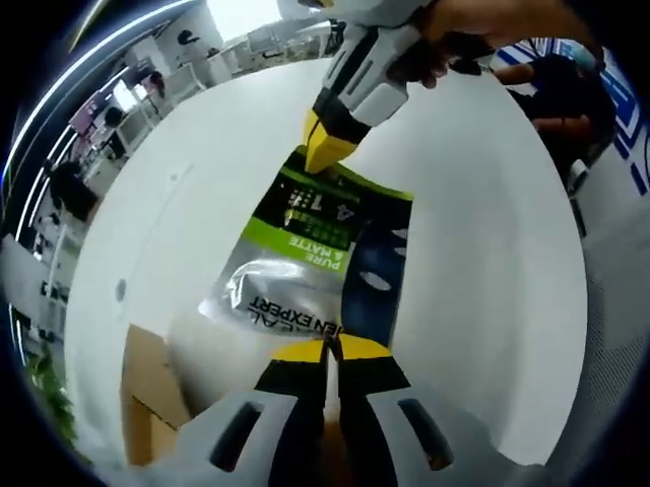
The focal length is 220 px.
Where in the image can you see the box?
(152, 395)

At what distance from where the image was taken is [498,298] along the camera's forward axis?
0.417 ft

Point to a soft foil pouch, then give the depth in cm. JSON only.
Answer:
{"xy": [304, 254], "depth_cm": 15.0}

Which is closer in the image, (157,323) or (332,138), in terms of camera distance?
(332,138)

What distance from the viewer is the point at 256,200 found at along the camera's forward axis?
214 millimetres

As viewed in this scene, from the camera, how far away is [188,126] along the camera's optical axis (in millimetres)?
398

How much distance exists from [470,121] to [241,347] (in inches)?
14.88

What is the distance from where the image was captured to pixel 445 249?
15.5 cm

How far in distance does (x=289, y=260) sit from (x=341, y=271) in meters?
0.038

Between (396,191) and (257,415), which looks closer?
(257,415)

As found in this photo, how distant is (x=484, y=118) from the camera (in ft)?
0.728

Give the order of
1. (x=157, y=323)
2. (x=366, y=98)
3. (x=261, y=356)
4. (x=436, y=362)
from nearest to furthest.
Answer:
(x=366, y=98)
(x=436, y=362)
(x=261, y=356)
(x=157, y=323)

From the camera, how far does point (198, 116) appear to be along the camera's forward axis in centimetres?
41.3

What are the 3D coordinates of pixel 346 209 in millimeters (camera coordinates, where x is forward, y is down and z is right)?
(170, -26, 11)

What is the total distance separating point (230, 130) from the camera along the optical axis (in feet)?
1.018

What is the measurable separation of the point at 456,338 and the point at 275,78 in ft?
1.974

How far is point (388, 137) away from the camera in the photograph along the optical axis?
8.77 inches

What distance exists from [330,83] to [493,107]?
321 mm

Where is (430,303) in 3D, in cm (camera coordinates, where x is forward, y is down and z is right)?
(13.9, 4.5, 7.0)
